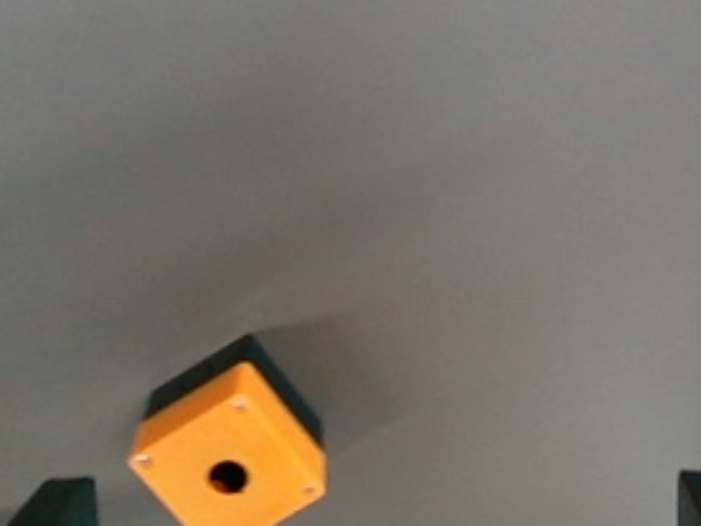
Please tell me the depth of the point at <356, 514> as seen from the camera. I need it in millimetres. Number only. 631
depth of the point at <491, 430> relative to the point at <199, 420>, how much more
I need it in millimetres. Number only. 81
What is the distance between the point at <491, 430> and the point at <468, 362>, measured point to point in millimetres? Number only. 51
